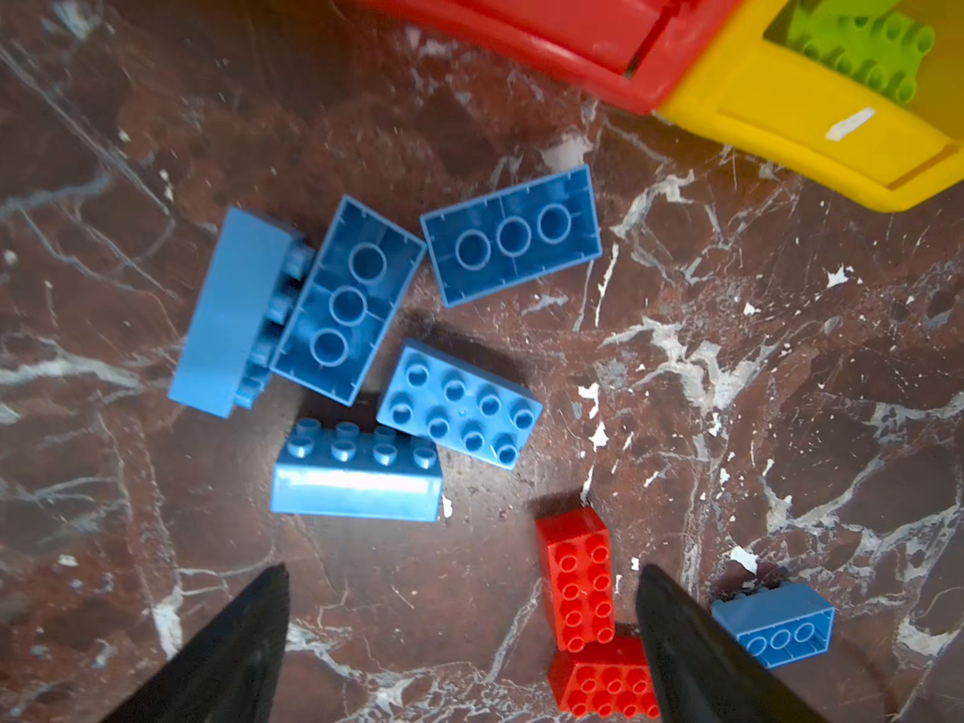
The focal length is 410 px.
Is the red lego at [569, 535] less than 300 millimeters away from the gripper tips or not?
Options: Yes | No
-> Yes
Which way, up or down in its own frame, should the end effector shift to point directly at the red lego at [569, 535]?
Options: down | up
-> down
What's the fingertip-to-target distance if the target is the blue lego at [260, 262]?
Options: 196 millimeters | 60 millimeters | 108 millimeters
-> 108 millimeters
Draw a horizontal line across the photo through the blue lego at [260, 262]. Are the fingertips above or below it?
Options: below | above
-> below
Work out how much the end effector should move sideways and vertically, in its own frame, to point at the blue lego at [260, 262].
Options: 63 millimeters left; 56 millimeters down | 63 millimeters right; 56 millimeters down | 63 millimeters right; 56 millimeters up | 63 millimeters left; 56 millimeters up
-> 63 millimeters left; 56 millimeters up
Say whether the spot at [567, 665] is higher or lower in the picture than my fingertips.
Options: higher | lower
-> lower
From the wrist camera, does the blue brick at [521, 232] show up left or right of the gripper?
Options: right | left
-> right
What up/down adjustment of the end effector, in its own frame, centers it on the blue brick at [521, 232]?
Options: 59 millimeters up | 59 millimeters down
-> 59 millimeters up
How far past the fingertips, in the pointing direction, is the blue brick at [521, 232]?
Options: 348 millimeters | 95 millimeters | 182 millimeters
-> 95 millimeters
